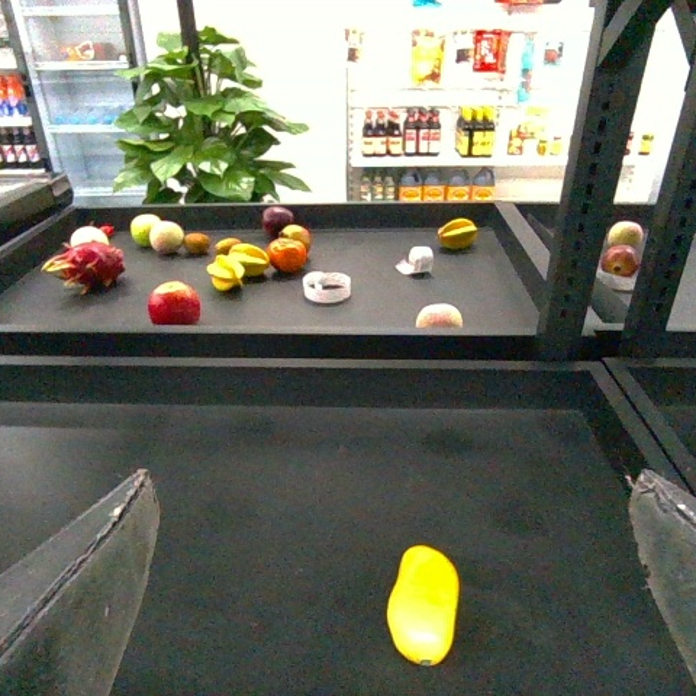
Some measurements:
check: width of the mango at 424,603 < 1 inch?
No
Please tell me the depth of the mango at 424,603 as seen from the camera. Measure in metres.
0.508 metres
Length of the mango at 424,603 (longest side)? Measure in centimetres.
10.7 centimetres
